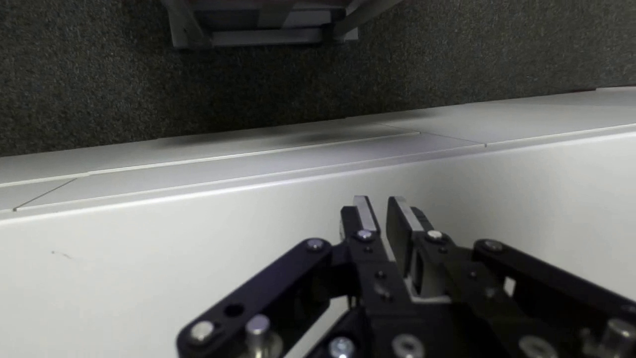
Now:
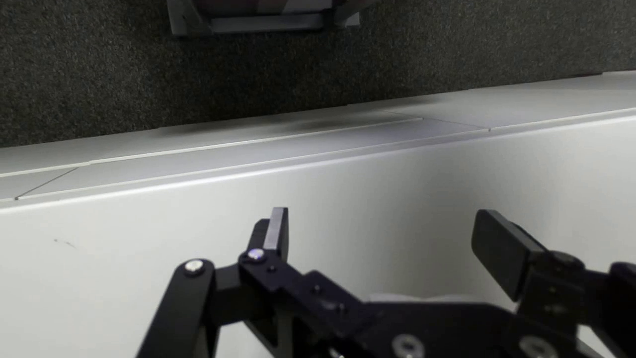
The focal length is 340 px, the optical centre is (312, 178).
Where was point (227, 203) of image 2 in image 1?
[227, 216]
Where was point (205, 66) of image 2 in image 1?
[205, 78]
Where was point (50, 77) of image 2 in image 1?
[51, 88]
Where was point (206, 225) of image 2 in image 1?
[205, 238]
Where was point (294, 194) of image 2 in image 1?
[292, 208]
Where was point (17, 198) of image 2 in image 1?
[15, 209]
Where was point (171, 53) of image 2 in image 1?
[171, 65]
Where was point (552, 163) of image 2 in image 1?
[547, 179]
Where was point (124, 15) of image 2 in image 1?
[126, 28]
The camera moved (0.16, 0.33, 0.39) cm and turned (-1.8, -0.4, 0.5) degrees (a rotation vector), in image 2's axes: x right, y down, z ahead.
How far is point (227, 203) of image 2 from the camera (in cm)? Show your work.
Match in image 1: (227, 216)
Lens distortion: small
With the camera's turn undone = (227, 216) rotated by (1.8, 0.4, -0.5) degrees = (230, 206)
Disparity in x = 230 − 227 = 3 px, too small to triangulate
Depth by eye ≈ 36.9 cm
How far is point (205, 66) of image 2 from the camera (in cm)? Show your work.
Match in image 1: (205, 78)
Lens distortion: small
With the camera's turn undone = (205, 78) rotated by (1.8, 0.4, -0.5) degrees = (206, 67)
Disparity in x = 206 − 205 = 1 px, too small to triangulate
Depth by eye ≈ 118.3 cm
